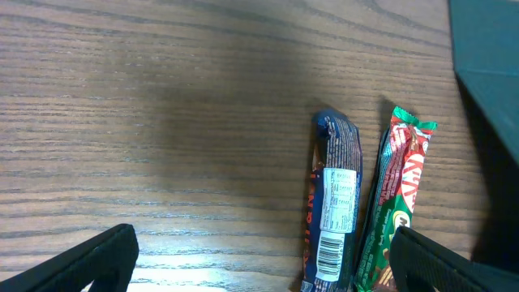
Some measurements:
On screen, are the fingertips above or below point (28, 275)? In the picture, the fingertips are above point (28, 275).
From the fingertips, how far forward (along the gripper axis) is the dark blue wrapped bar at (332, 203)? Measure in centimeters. The dark blue wrapped bar at (332, 203) is 6.8 centimeters ahead.
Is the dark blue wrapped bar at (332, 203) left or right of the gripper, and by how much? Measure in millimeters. Close to 48 millimeters to the right.
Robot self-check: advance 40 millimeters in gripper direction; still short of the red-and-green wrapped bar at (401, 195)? yes
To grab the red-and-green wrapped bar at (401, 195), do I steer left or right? I'm going with right.
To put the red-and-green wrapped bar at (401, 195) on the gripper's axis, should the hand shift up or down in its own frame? To aim directly at the red-and-green wrapped bar at (401, 195), the end effector must shift, in its own frame, down.
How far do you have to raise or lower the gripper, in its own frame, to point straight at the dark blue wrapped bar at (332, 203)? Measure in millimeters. The up/down offset of the dark blue wrapped bar at (332, 203) from the tool axis, in the tool frame, is 38 millimeters down.
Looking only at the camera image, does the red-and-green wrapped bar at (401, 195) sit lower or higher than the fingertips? In the camera image, the red-and-green wrapped bar at (401, 195) appears higher than the fingertips.
